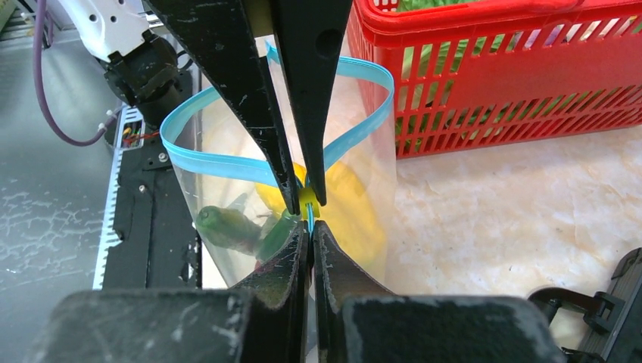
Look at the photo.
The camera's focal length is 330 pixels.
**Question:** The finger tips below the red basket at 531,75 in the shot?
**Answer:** Yes

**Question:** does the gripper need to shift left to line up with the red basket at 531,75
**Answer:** No

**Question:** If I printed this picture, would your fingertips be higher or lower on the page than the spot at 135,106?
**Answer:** Lower

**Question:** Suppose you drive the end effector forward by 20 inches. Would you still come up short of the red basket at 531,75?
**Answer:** No

